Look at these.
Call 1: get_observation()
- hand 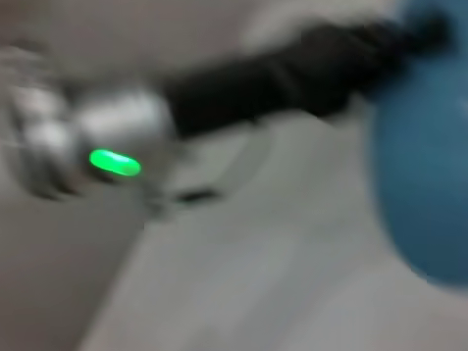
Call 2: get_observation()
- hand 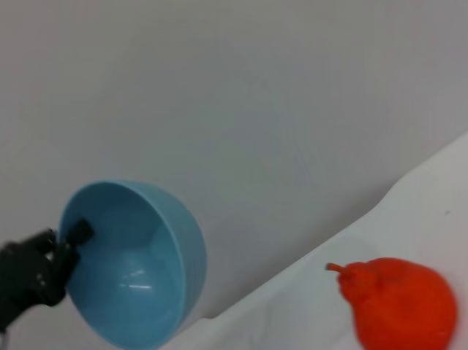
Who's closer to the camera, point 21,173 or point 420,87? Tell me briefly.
Point 420,87, I think.

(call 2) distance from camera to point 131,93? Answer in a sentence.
It's roughly 0.502 metres from the lens.

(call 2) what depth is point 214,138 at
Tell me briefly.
Maybe 0.516 metres.

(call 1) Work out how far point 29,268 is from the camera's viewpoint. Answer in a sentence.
It's about 0.965 metres away.

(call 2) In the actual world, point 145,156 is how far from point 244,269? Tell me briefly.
0.218 metres

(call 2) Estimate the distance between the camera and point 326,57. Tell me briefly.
Around 0.452 metres.

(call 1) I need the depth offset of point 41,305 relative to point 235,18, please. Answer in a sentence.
It's 0.165 metres deeper.

